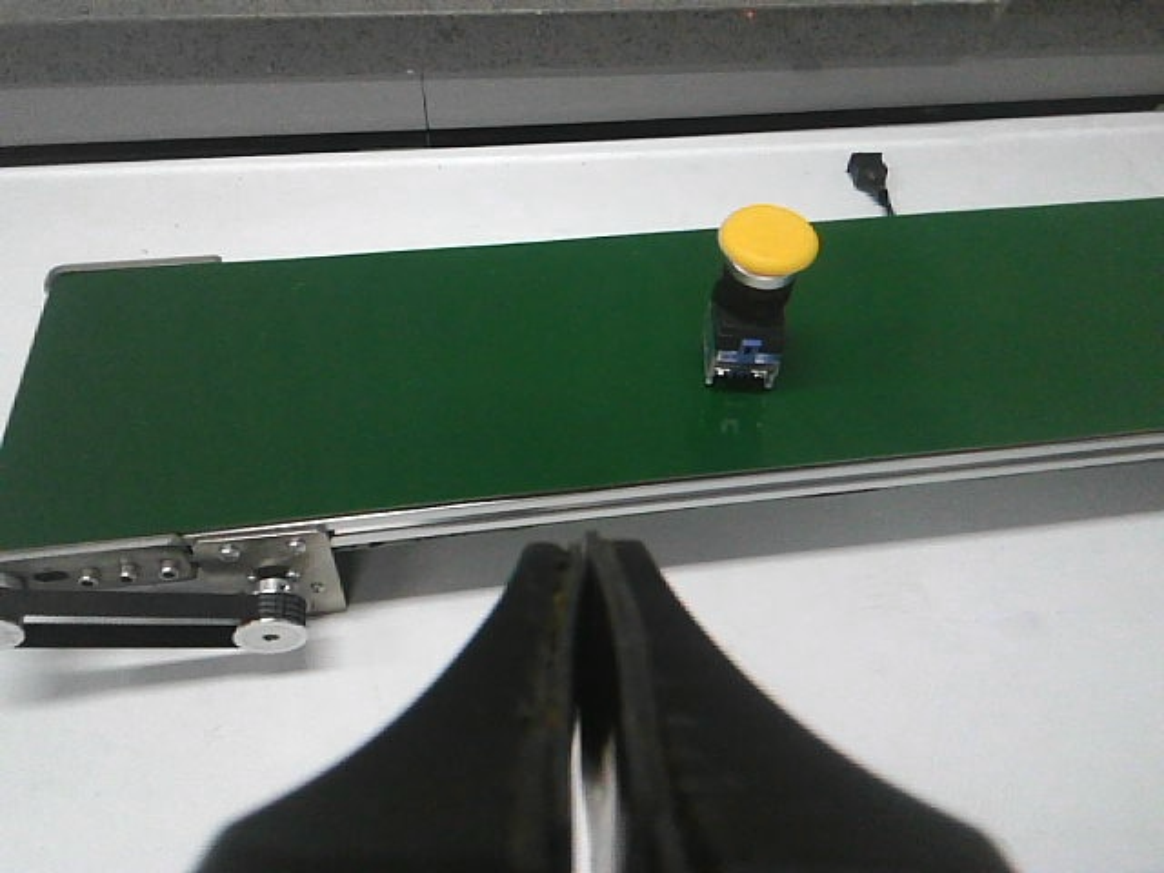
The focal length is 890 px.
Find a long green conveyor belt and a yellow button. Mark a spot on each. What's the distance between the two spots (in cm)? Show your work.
Long green conveyor belt: at (200, 395), depth ≈ 37.5 cm
Yellow button: at (770, 240), depth ≈ 34.3 cm
Gap across the image ≈ 23.9 cm
Depth gap = 37.5 - 34.3 = 3.2 cm
Total distance = √(gap across the image² + depth gap²) = √(23.9² + 3.2²) = 24.1 cm
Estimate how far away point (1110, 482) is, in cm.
44.9
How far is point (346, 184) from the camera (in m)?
0.572
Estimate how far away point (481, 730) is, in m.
0.072
